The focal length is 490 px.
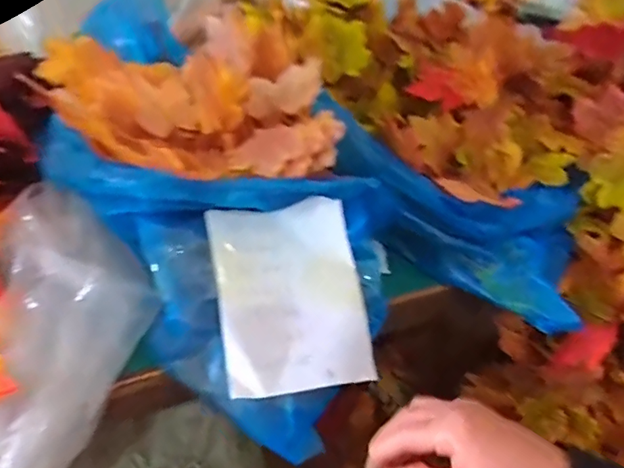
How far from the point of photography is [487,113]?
66.6 centimetres

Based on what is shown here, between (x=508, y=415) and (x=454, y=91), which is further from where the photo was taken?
(x=508, y=415)

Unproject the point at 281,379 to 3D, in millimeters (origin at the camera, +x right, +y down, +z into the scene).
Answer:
(-26, 120, 409)

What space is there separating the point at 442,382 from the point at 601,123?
0.851m

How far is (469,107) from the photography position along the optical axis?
691 millimetres

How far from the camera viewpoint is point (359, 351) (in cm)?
45.1

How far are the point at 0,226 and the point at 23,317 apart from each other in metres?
0.120

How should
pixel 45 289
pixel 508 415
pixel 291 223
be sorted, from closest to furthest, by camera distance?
pixel 45 289, pixel 291 223, pixel 508 415

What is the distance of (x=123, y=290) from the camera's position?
0.430 m

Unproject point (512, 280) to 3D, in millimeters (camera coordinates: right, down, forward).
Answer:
(224, 52, 553)

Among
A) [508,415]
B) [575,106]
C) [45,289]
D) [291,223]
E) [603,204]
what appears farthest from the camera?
[508,415]

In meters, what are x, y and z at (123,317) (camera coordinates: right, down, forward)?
(-0.157, 0.069, 0.411)

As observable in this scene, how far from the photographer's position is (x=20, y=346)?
1.319ft

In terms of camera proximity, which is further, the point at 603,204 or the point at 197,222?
the point at 603,204

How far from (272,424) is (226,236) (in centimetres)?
17.0

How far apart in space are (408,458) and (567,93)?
0.557 meters

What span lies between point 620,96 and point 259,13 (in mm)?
506

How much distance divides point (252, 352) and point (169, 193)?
0.517 feet

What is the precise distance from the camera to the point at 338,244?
48.3 centimetres

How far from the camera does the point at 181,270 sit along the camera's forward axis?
43.4 cm

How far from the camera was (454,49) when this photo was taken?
66.6 centimetres

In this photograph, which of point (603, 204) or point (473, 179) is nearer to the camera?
point (603, 204)

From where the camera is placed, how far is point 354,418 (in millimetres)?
1153
